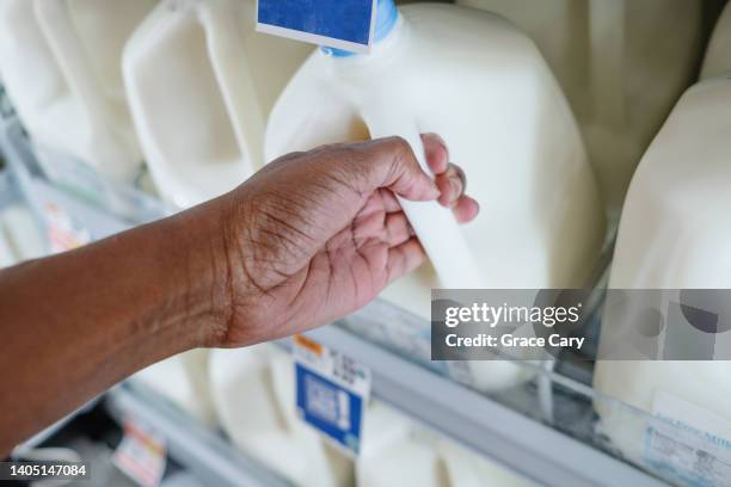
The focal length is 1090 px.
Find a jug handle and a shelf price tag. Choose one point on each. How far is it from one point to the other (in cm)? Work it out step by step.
Jug handle: pixel (429, 214), depth ~ 45.1 cm
Shelf price tag: pixel (331, 393), depth ~ 58.1 cm
Gap in the image plane ~ 10.3 cm
Depth gap = 58.1 - 45.1 = 13.0 cm
Straight-line distance = sqrt(gap in the image plane**2 + depth gap**2) = sqrt(10.3**2 + 13.0**2) = 16.6 cm
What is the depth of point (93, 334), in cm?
42.4
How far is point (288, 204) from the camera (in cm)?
44.6
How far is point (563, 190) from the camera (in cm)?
47.6
